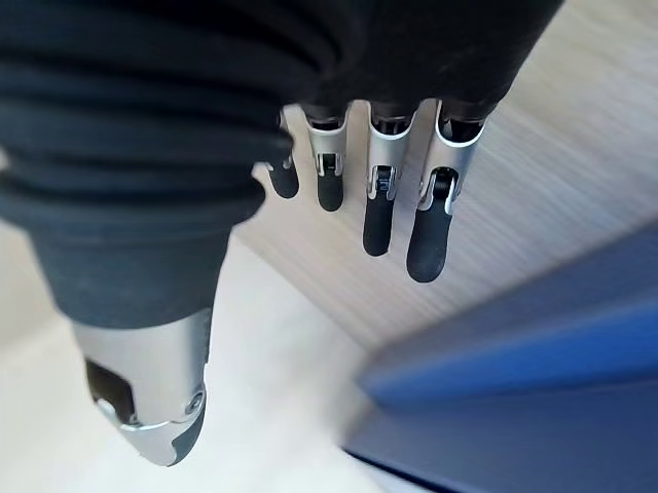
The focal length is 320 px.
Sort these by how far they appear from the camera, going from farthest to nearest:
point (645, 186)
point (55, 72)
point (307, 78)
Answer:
point (645, 186) > point (307, 78) > point (55, 72)

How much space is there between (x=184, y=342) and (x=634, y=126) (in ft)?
0.391

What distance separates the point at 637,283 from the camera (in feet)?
0.285

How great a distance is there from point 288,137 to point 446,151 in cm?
7.4

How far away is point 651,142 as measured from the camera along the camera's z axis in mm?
81

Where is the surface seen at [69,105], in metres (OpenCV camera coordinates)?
(-0.028, -0.018, 0.037)

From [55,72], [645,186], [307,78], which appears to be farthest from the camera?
[645,186]

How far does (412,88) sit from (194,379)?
0.087m

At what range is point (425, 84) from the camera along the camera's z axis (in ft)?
0.263

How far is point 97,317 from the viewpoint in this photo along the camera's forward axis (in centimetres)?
5.5

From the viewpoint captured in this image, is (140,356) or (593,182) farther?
(593,182)

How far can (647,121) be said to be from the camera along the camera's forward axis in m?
0.078

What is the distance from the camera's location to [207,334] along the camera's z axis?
70 millimetres

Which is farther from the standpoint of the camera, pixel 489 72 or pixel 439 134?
pixel 439 134

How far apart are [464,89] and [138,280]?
0.087 meters

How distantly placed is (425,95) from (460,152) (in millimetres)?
35

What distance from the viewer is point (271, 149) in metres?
0.058

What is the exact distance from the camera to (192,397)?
0.247ft

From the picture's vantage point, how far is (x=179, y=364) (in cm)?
6.6

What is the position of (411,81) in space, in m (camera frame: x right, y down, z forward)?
(0.024, -0.044, 0.078)

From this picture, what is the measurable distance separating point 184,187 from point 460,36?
6.1 centimetres

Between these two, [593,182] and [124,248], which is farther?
[593,182]

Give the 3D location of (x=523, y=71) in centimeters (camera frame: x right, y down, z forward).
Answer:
(5.7, -5.2, 8.7)
